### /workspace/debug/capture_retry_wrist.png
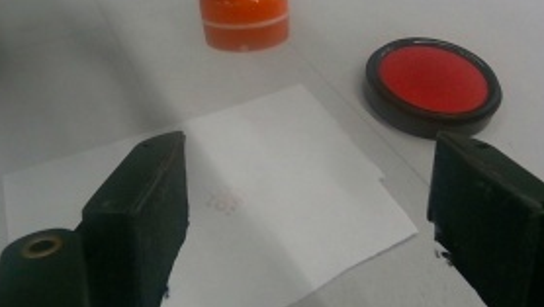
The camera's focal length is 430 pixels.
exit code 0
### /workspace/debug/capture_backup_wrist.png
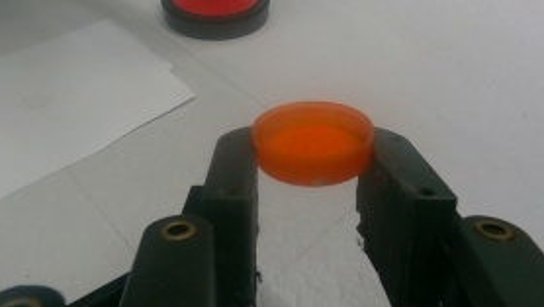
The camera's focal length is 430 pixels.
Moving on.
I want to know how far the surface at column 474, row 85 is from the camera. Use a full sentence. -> The surface at column 474, row 85 has a depth from the camera of 9 inches.
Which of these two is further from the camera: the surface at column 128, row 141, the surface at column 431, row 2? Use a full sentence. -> Checking the surface at column 128, row 141 against the surface at column 431, row 2, the farther from the camera turns out to be the surface at column 431, row 2.
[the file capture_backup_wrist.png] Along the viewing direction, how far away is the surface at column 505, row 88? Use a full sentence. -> The depth of the surface at column 505, row 88 is 9 inches.
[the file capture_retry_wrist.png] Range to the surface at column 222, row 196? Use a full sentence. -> The estimated depth of the surface at column 222, row 196 from the camera is 7 inches.
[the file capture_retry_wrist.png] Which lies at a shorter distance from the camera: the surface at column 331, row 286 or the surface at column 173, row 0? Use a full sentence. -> Of the surface at column 331, row 286 and the surface at column 173, row 0, the lower depth value goes to the surface at column 331, row 286.
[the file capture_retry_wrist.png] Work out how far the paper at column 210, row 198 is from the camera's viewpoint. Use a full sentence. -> The estimated depth of the paper at column 210, row 198 from the camera is 7 inches.
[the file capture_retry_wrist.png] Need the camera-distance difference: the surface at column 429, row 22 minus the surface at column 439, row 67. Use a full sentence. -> The distance from the camera to the surface at column 429, row 22 exceeds that to the surface at column 439, row 67 by 2 inches.
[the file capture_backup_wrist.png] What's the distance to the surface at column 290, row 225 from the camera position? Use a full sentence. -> As far as I can tell, the surface at column 290, row 225 is 7 inches from the camera.
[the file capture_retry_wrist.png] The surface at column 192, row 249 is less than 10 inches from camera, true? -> Yes
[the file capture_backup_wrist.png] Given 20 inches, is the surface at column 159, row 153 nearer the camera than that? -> Yes
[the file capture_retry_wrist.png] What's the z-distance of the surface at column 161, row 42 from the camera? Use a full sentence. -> The distance between the lens and the surface at column 161, row 42 is 10 inches.
